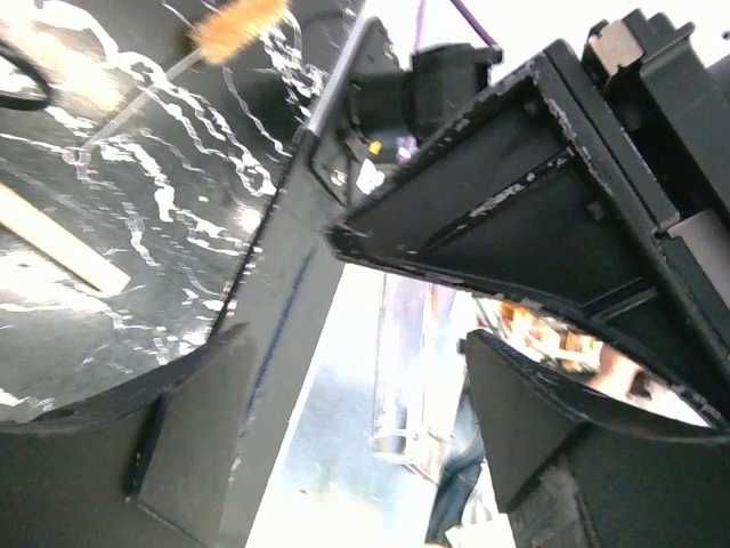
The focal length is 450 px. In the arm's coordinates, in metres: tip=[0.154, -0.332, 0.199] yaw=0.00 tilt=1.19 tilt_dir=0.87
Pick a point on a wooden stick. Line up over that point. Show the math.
Wooden stick: at (21, 217)
Where the gripper would land: (360, 335)
Error right in the picture ≈ -0.031 m
Error up in the picture ≈ 0.042 m
Picture right, in the arm's axes = (cos(yaw), sin(yaw)) = (cos(0.00), sin(0.00)) = (1.000, 0.000)
Picture up, in the arm's axes = (-sin(yaw), cos(yaw)) = (0.000, 1.000)
Move = error right · picture right + error up · picture up = -0.031 · (1.000, 0.000) + 0.042 · (0.000, 1.000) = (-0.031, 0.042) m
Goal = tip + move = (0.154, -0.332) + (-0.031, 0.042) = (0.123, -0.290) m
Length of the move = √((-0.031)² + 0.042²) = 0.052 m
Lined up before moving (within 0.02 m)? 0.052 ≥ 0.02, so no
